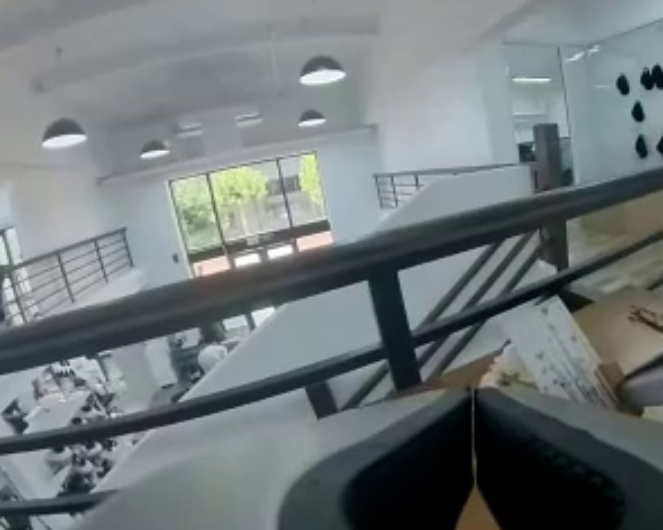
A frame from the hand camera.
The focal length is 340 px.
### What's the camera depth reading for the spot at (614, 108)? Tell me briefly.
About 8.9 feet.

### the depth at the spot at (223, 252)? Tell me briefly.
About 21.4 feet.

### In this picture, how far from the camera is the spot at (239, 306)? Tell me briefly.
Roughly 2.1 feet from the viewpoint.

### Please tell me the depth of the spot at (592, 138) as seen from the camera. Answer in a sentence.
The depth is 10.2 feet.

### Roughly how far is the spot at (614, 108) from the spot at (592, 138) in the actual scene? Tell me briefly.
1.6 feet or so.

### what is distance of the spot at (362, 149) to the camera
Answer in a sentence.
The spot at (362, 149) sits about 20.2 feet away.

